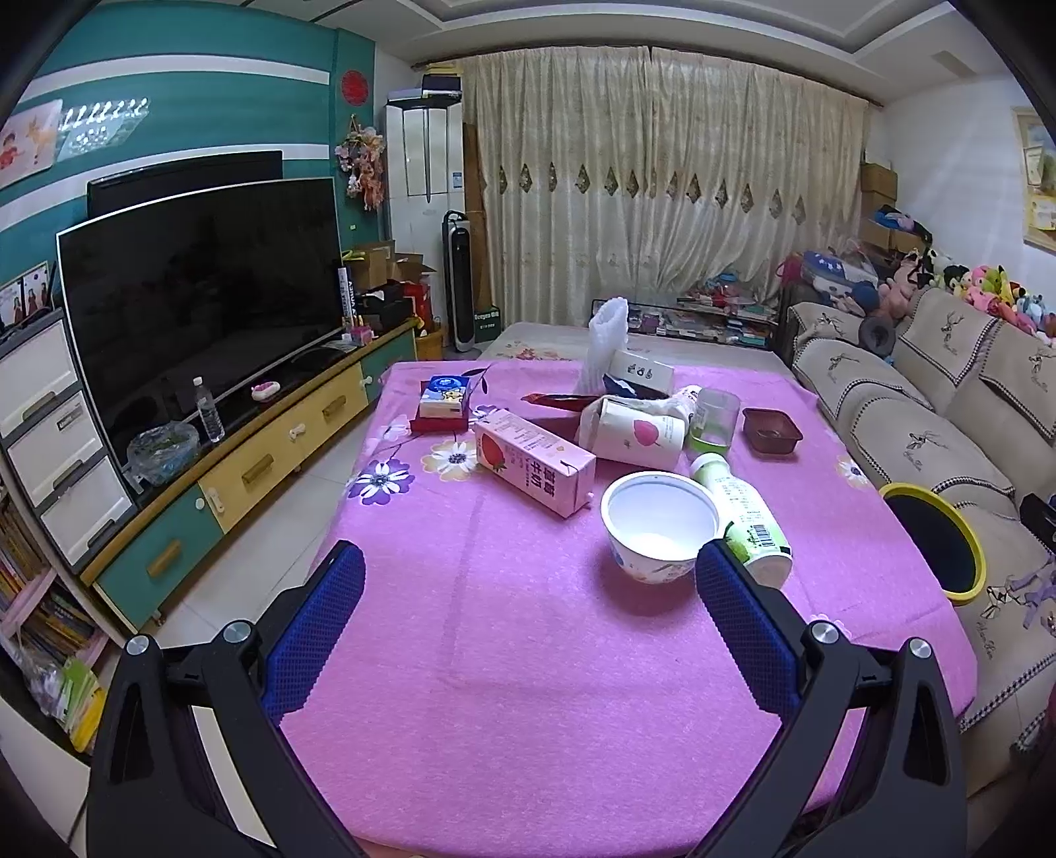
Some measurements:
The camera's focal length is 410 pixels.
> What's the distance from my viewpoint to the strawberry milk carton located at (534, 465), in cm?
I'd say 34.5 cm.
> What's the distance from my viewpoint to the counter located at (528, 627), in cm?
I'd say 25.3 cm.
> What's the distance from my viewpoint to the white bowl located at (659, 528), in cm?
I'd say 29.5 cm.
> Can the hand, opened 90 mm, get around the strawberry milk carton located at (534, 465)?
yep
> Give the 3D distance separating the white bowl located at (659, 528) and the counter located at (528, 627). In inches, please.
roughly 4.9 in
